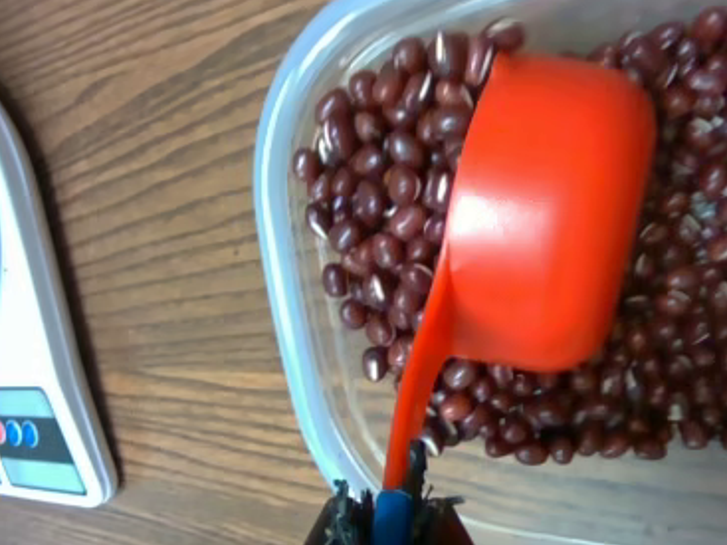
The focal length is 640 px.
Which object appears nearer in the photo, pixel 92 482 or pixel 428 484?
pixel 428 484

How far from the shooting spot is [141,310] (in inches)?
10.80

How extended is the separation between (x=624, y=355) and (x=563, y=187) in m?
0.050

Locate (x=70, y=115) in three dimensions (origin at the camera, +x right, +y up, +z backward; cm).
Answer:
(-12.1, 6.5, -27.7)

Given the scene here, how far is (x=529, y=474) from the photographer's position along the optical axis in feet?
0.621

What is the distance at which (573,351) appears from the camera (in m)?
0.119

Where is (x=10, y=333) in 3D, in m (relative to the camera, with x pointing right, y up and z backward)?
(-0.153, -0.027, -0.289)

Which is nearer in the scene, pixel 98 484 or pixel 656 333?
pixel 656 333

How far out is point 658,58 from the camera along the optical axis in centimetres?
12.7

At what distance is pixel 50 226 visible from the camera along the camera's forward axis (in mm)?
297

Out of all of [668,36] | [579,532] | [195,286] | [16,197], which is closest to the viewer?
[668,36]

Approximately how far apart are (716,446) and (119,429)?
0.812 feet

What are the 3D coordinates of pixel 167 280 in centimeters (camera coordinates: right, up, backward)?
(-7.8, -0.3, -26.3)

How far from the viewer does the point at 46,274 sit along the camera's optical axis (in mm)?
282

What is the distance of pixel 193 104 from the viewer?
0.781ft

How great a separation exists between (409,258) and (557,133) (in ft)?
0.130

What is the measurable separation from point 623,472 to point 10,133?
0.887 feet

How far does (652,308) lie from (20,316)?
0.837 feet

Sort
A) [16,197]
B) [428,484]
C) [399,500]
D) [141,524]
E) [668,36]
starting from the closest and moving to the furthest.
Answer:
1. [399,500]
2. [668,36]
3. [428,484]
4. [16,197]
5. [141,524]

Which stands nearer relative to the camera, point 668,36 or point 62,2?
point 668,36

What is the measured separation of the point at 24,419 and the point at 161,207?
12.9 centimetres

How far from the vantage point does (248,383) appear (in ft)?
0.813

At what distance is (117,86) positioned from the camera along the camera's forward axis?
25.8 cm
